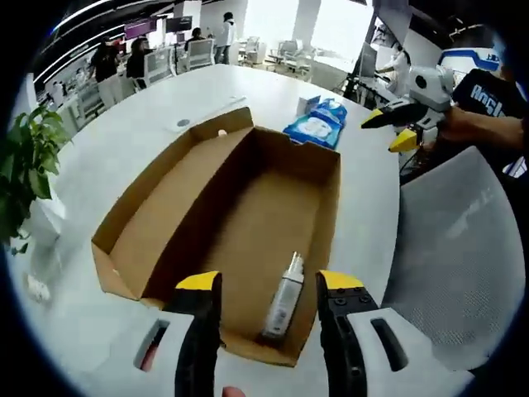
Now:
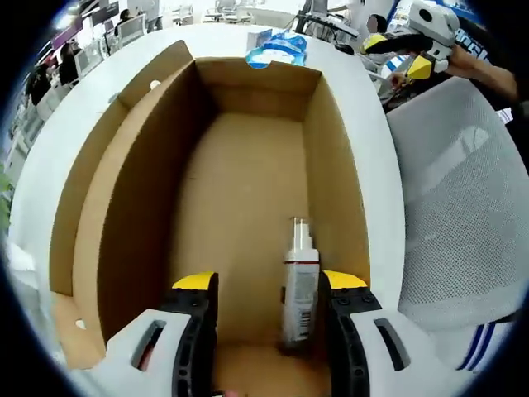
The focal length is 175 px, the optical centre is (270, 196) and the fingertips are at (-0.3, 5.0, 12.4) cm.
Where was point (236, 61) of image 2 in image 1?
[282, 136]
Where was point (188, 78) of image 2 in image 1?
[248, 141]
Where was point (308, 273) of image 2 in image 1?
[293, 288]
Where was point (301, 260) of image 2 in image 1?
[291, 279]
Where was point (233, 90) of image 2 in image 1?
[278, 154]
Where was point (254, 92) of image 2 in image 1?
[293, 158]
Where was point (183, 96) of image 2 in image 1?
[243, 153]
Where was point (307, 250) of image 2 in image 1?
[297, 273]
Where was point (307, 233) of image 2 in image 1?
[300, 264]
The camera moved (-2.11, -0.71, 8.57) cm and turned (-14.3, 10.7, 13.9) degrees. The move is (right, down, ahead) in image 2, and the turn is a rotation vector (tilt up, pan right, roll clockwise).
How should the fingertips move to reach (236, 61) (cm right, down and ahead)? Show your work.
In image 1: (282, 136)
Lens distortion: too large to triangulate
Depth by eye ≈ 14.7 cm
Right of the camera ≈ -3.7 cm
Down from the camera ≈ -14.9 cm
Offset = (right, down, depth) − fingertips = (-3.7, -14.9, 14.7) − (-0.3, 5.0, 12.4) = (-3.4, -19.9, 2.3) cm
Between the fingers? no
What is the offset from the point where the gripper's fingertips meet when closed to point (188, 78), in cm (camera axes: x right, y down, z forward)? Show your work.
In image 1: (248, 141)
Lens distortion: too large to triangulate
Depth by eye ≈ 14.3 cm
Right of the camera ≈ -9.1 cm
Down from the camera ≈ -12.9 cm
Offset = (right, down, depth) − fingertips = (-9.1, -12.9, 14.3) − (-0.3, 5.0, 12.4) = (-8.8, -17.9, 1.9) cm
Between the fingers? no
